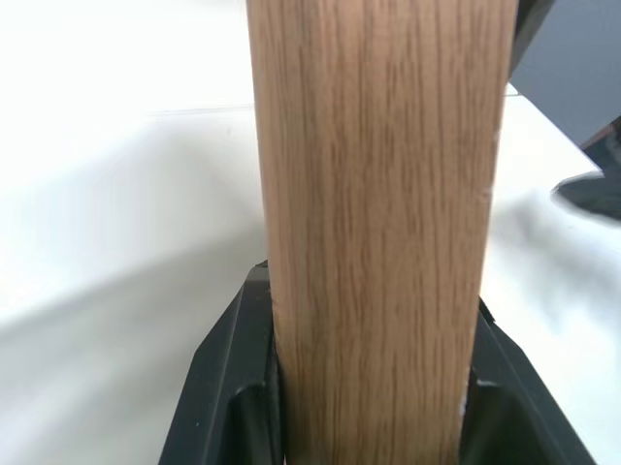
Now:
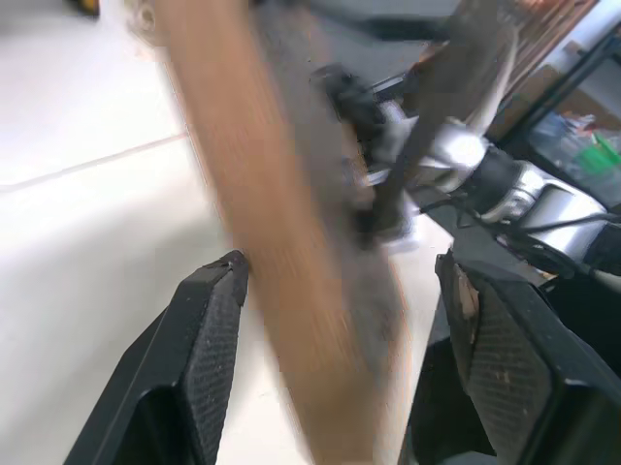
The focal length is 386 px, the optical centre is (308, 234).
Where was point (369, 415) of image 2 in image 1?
moved
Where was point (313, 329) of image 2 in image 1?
moved
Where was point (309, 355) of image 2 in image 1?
moved
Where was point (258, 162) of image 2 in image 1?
moved
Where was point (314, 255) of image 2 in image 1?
moved
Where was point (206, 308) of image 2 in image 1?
on the gripper
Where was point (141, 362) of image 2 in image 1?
on the gripper
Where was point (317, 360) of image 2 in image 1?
moved
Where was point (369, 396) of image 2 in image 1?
moved
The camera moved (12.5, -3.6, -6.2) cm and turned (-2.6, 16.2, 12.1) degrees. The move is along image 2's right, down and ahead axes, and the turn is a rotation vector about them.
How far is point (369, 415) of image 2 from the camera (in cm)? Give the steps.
In image 1: it moved, so can't triangulate
Depth by eye ≈ 9.8 cm
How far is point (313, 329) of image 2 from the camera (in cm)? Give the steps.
In image 1: it moved, so can't triangulate
Depth by eye ≈ 9.7 cm
